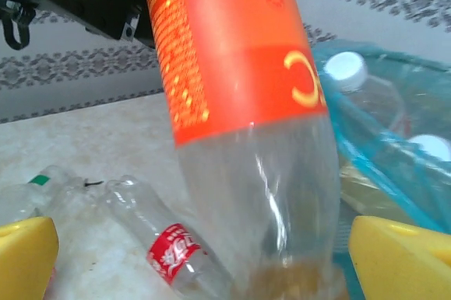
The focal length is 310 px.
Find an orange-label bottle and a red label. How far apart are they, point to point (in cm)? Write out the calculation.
Orange-label bottle: pixel (238, 70), depth ≈ 9.3 cm
Red label: pixel (174, 245), depth ≈ 35.0 cm
Offset in the image plane ≈ 16.7 cm
Depth offset = 35.0 - 9.3 = 25.7 cm
Total distance = √(offset in the image plane² + depth offset²) = √(16.7² + 25.7²) = 30.6 cm
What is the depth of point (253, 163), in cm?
9.0
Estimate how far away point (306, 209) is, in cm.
9.3
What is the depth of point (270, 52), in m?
0.10
